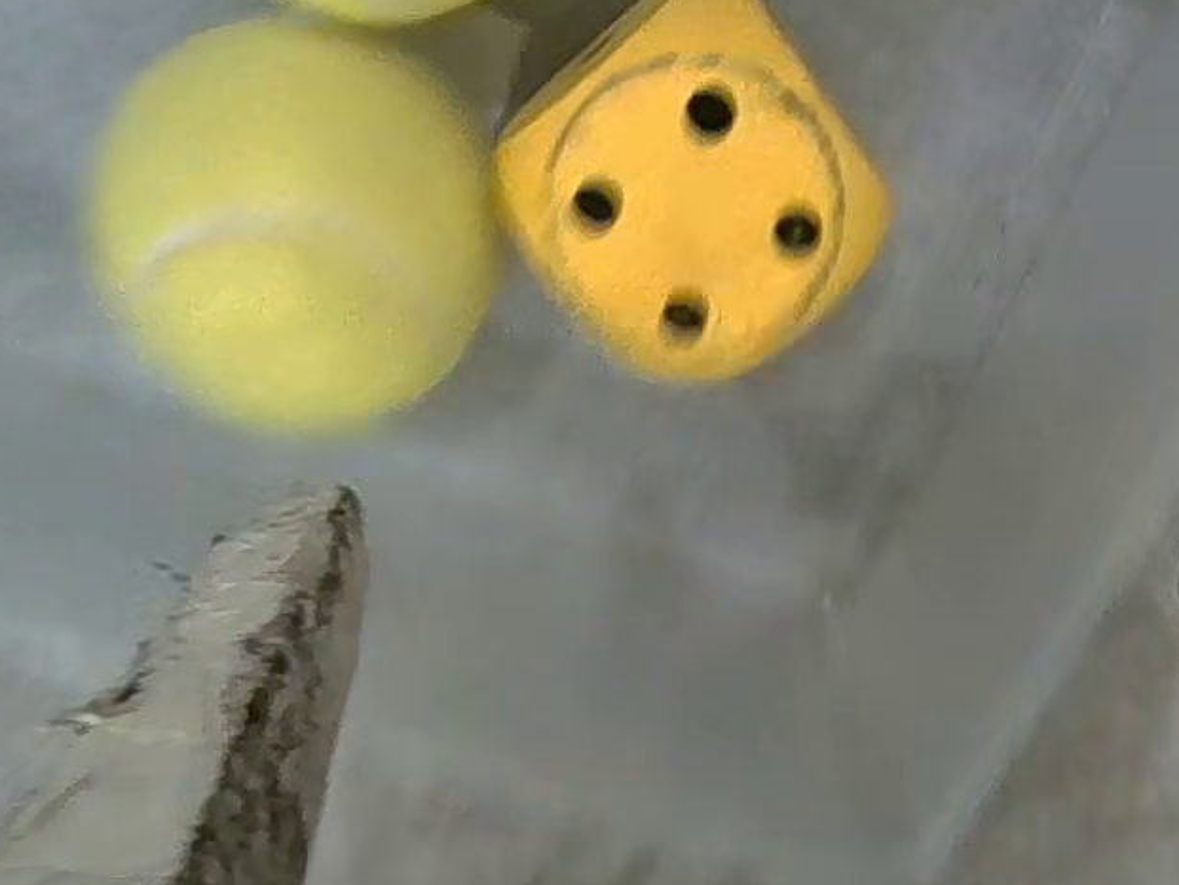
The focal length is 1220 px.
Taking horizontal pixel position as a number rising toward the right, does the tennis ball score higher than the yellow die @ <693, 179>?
No

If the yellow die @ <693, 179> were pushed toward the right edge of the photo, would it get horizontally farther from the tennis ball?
Yes

